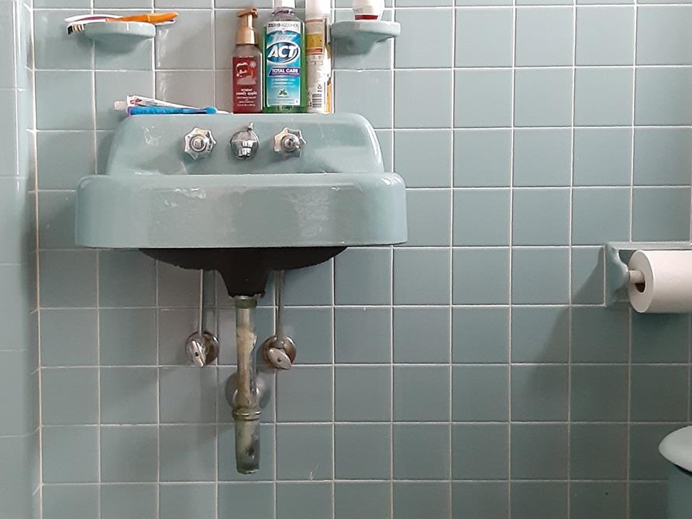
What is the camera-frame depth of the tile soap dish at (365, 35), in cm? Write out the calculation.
Opposite edges: (329, 34), (399, 34)
True size across the view ≈ 12.5 cm
Size in the image = 399 − 329 = 70 px
Focal length ≈ 930 px
Depth = focal length × true size ÷ size in the image = 930 × 12.5 ÷ 70 = 166.1 cm
